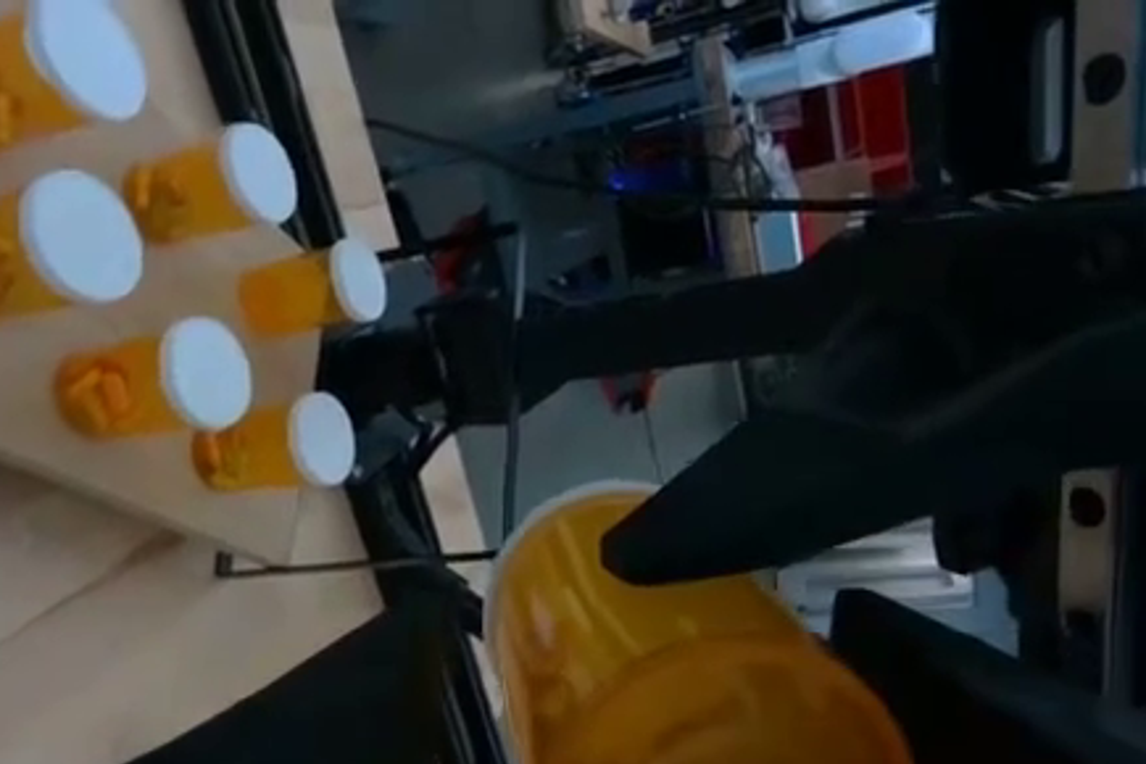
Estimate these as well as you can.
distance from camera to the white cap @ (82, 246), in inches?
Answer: 11.4 inches
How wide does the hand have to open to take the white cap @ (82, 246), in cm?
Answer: 3.9 centimeters
